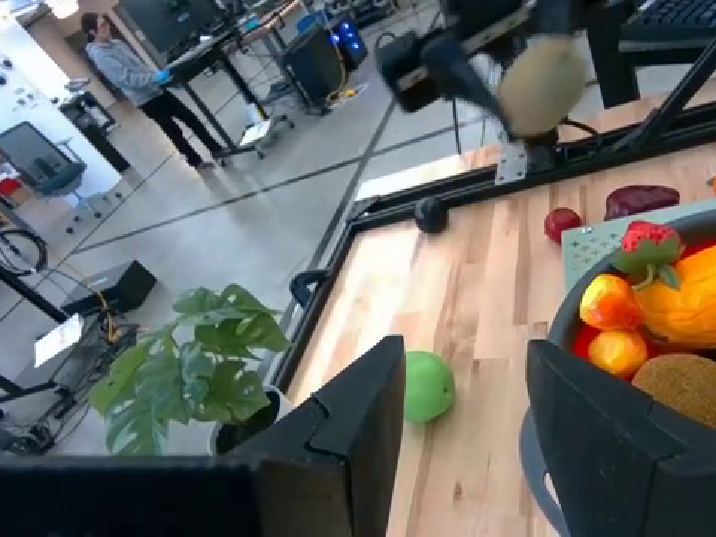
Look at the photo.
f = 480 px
Across the image, toward the kiwi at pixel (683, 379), which way does the green ball need to go? Left or right?
right
To reach where the green ball sits, must the kiwi move closer to the camera or farther from the camera?
farther
